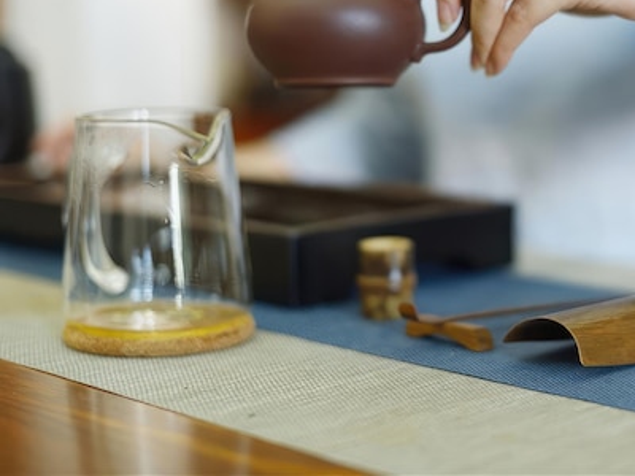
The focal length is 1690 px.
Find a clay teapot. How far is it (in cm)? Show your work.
Pixel: (340, 18)
Edges: (248, 11), (469, 24)
Apparent size = √((469 − 248)² + (24 − 11)²) = 221 px
Actual size ≈ 11.3 cm
Distance = focal length × actual size ÷ apparent size = 1690 × 11.3 ÷ 221 = 86.4 cm
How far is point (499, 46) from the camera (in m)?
0.906
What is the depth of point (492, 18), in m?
0.875
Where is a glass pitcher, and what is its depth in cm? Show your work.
Pixel: (154, 235)
Edges: (154, 108), (157, 353)
Apparent size = √((157 − 154)² + (353 − 108)²) = 245 px
Actual size ≈ 12.9 cm
Distance = focal length × actual size ÷ apparent size = 1690 × 12.9 ÷ 245 = 89.0 cm
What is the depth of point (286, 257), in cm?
96.9
